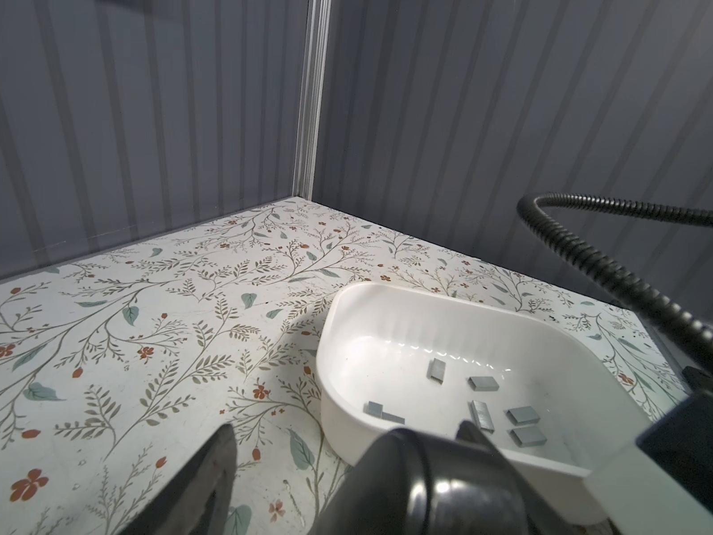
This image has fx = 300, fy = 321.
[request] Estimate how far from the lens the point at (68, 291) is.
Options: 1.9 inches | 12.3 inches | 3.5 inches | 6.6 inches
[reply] 12.3 inches
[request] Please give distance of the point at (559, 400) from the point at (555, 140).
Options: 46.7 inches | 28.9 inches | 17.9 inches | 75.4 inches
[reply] 17.9 inches
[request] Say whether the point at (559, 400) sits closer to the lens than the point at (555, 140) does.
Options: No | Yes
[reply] Yes
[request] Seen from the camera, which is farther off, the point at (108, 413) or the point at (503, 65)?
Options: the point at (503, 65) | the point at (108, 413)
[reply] the point at (503, 65)
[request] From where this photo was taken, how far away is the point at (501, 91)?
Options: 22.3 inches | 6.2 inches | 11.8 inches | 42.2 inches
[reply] 22.3 inches
